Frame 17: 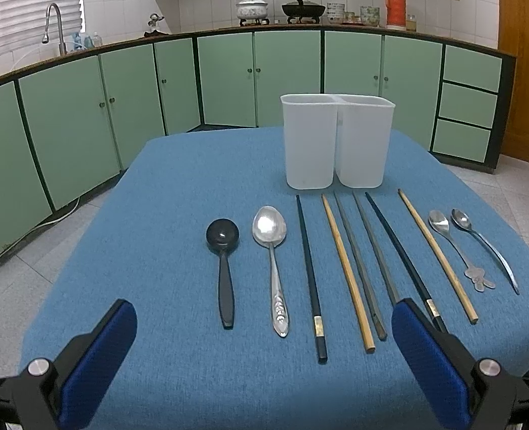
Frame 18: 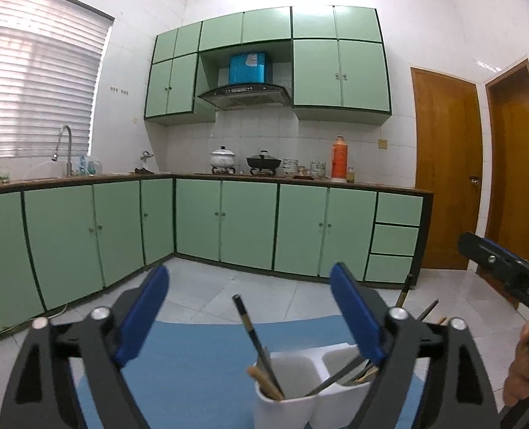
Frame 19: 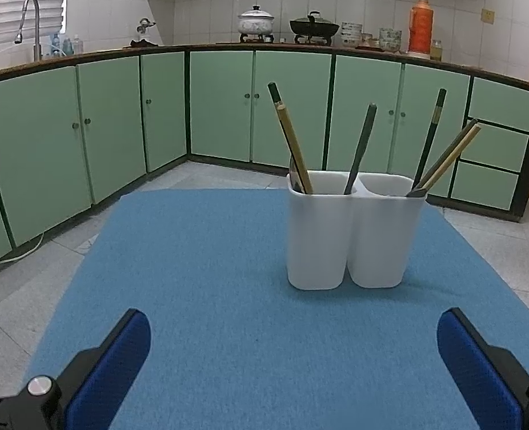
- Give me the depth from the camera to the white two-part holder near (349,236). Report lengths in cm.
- 38 cm
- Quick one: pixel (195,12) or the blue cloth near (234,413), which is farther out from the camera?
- pixel (195,12)
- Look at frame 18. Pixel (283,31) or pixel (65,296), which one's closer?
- pixel (65,296)
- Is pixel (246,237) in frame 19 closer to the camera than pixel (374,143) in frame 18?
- yes
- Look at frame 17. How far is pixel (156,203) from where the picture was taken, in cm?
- 41 cm
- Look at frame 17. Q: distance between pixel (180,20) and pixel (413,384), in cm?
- 314 cm
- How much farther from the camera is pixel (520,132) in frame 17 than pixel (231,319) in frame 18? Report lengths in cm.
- 50 cm
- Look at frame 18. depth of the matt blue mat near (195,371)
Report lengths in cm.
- 33 cm
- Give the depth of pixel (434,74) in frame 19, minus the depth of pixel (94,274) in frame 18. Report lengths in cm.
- 33 cm
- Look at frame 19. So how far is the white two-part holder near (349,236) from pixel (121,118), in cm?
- 164 cm
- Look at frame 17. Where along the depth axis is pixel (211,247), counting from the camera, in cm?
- 33 cm
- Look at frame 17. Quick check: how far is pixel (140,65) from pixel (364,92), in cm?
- 136 cm
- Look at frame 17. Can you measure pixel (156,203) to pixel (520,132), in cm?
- 266 cm
